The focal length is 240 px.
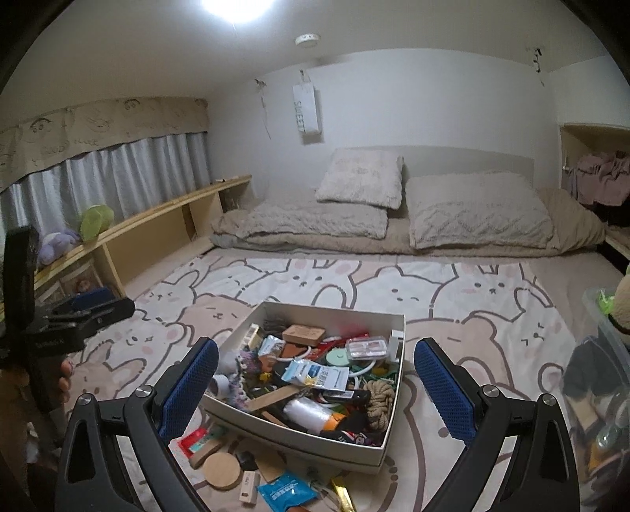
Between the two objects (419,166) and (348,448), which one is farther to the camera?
(419,166)

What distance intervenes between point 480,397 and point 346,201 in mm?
1059

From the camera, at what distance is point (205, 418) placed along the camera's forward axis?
1.223 feet

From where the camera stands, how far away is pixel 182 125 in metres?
1.13

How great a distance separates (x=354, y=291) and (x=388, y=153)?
2.513ft

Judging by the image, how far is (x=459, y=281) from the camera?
0.66 m

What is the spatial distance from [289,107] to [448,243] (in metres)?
1.10

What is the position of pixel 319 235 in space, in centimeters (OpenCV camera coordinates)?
(0.8, -14.5, 99.5)

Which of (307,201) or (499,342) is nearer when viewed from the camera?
(499,342)

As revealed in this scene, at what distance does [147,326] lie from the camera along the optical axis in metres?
0.62

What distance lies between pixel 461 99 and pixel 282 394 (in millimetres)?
1417

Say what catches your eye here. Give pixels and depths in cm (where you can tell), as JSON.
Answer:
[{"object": "small white stick", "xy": [249, 486]}, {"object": "red packet", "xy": [194, 433], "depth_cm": 33.3}, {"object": "white box", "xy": [299, 437], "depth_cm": 25.0}, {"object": "low wooden shelf", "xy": [165, 228], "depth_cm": 112.6}, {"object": "round wooden lid", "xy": [224, 470], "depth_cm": 26.0}, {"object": "blue packet", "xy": [286, 492]}]

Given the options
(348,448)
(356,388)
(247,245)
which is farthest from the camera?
(247,245)

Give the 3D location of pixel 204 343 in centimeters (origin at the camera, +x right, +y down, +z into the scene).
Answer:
(-5.1, 3.3, 9.9)

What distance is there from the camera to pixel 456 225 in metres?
0.81

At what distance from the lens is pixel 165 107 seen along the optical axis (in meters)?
0.96

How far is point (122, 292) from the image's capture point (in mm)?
689

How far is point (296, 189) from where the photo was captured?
139.7 centimetres
